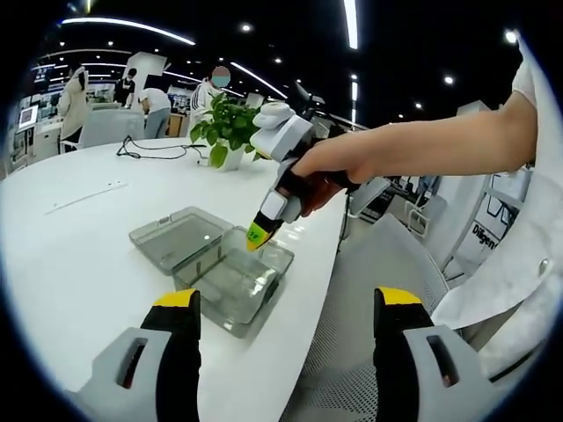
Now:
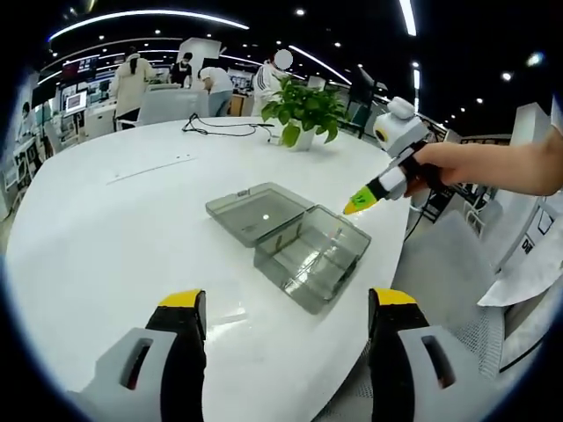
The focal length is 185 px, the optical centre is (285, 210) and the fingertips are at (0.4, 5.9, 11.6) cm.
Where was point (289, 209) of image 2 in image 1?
[211, 233]
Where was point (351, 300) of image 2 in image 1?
[279, 320]
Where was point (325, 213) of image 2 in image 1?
[245, 233]
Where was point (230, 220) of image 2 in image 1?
[151, 249]
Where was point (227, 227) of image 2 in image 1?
[149, 256]
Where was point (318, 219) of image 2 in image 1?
[237, 241]
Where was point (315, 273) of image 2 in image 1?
[238, 296]
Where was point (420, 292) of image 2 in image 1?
[363, 300]
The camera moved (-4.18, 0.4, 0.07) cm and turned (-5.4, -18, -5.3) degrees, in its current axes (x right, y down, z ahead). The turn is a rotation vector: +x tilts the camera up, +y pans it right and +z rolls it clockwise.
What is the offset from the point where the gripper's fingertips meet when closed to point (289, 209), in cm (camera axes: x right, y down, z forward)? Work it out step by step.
In image 1: (211, 233)
Lens distortion: too large to triangulate
Depth by eye ≈ 33.3 cm
Right of the camera = (x − centre x) × depth / focal length = (289 − 285) × 33.3 / 185 = 0.7 cm
Down from the camera = (y − centre y) × depth / focal length = (209 − 210) × 33.3 / 185 = -0.2 cm
From the fingertips = (right, down, depth) − fingertips = (0.7, -0.2, 33.3) − (0.4, 5.9, 11.6) = (0.3, -6.1, 21.7) cm
If I closed now, would that point be between the fingertips? no
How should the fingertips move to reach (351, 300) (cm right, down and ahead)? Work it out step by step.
In image 1: (279, 320)
Lens distortion: too large to triangulate
Depth by eye ≈ 23.0 cm
Right of the camera ≈ 9.3 cm
Down from the camera ≈ 12.9 cm
From the fingertips = (right, down, depth) − fingertips = (9.3, 12.9, 23.0) − (0.4, 5.9, 11.6) = (8.9, 7.0, 11.4) cm
If I closed now, would that point be between the fingertips? no
